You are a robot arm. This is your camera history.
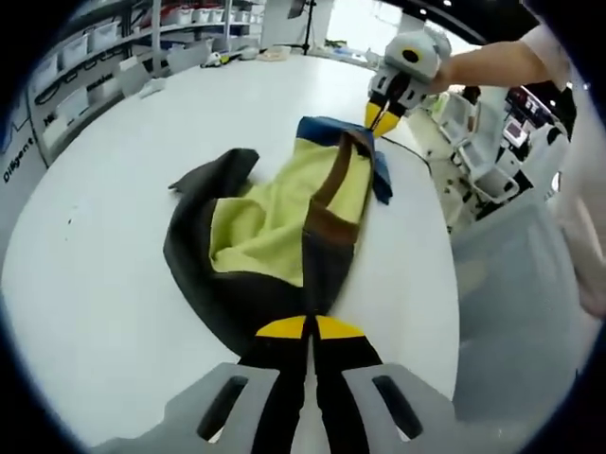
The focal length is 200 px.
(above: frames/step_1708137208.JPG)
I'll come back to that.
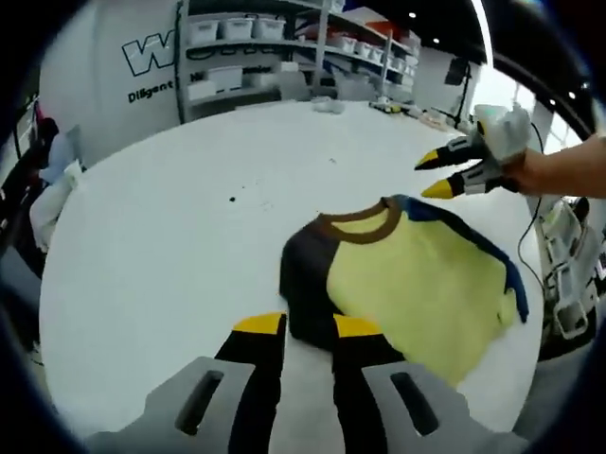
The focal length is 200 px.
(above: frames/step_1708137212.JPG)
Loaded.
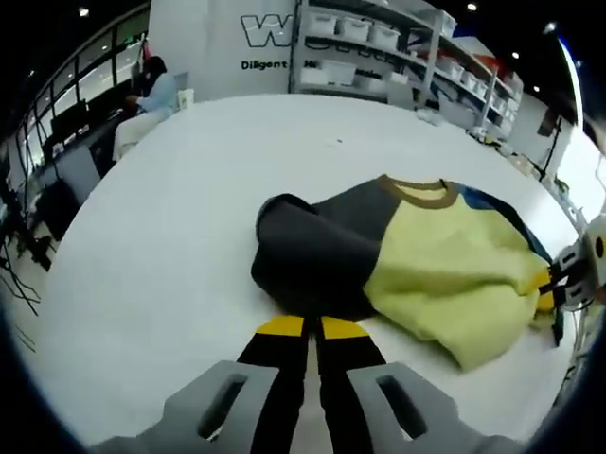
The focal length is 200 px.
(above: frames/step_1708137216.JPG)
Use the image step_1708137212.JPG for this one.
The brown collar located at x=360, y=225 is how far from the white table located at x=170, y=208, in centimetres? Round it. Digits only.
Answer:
29
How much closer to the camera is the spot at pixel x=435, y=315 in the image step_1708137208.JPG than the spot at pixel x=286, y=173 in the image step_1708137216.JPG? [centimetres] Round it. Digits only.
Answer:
8
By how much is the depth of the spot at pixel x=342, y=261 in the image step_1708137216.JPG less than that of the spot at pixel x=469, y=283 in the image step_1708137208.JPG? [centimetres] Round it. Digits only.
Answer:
9
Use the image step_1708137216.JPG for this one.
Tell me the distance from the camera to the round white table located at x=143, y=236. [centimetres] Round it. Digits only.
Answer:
16
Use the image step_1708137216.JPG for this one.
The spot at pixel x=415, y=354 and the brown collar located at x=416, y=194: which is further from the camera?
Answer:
brown collar located at x=416, y=194
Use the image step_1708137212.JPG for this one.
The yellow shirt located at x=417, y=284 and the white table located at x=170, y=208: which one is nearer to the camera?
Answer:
yellow shirt
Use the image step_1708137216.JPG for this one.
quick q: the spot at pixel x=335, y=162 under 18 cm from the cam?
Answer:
No
